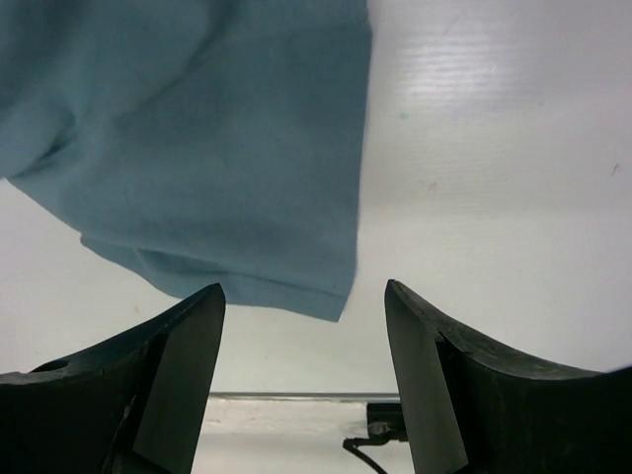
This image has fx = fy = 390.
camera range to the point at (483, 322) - 0.290 meters
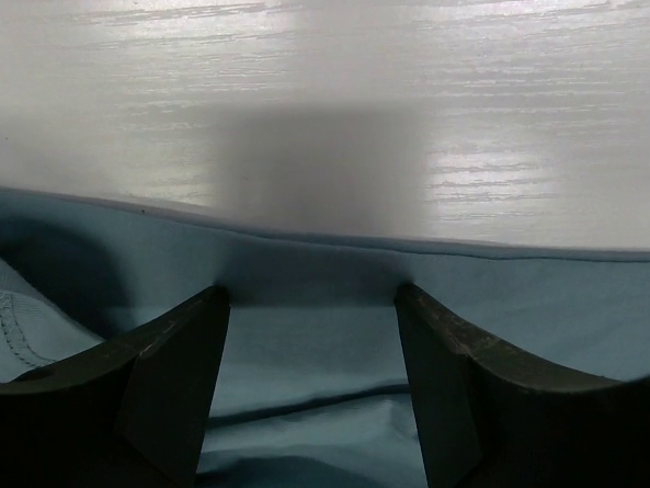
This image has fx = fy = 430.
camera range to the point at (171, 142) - 0.119 meters
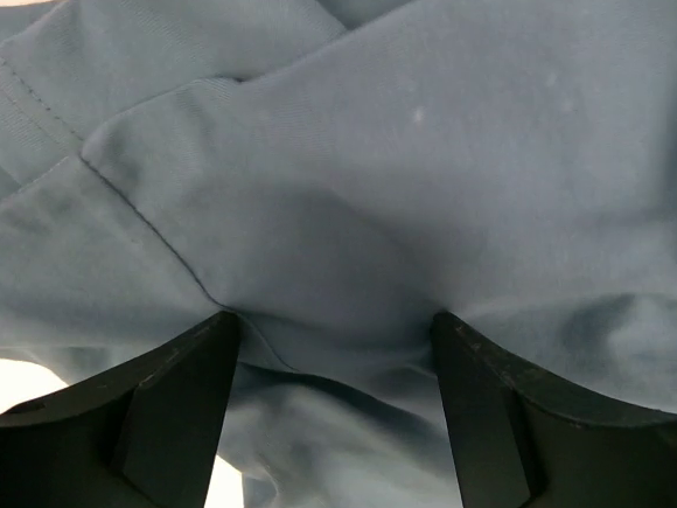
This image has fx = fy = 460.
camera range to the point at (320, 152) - 0.125 meters
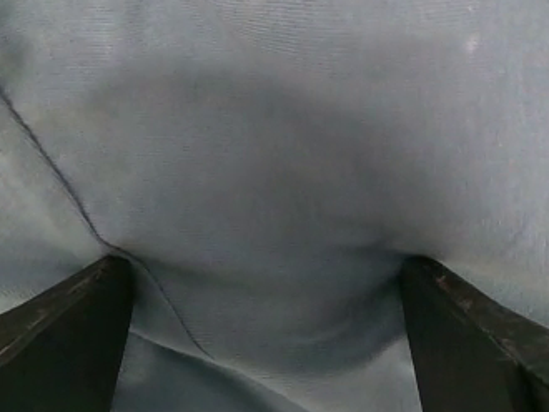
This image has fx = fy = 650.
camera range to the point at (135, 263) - 0.145 meters
